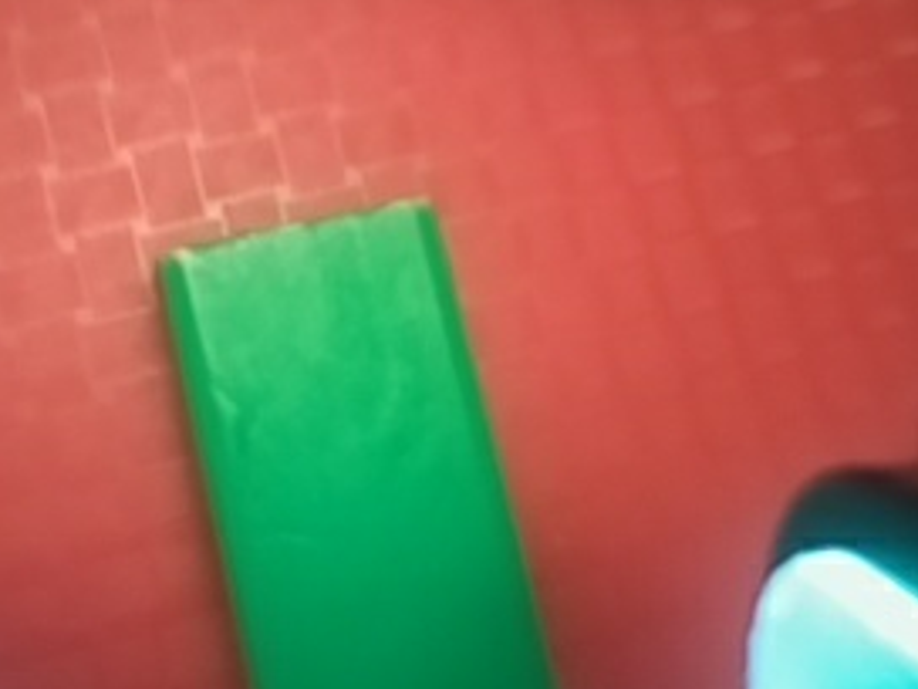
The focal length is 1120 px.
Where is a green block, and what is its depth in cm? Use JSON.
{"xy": [359, 538], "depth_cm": 10.7}
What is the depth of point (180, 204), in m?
0.124
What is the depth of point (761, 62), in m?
0.142
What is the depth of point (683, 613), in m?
0.126
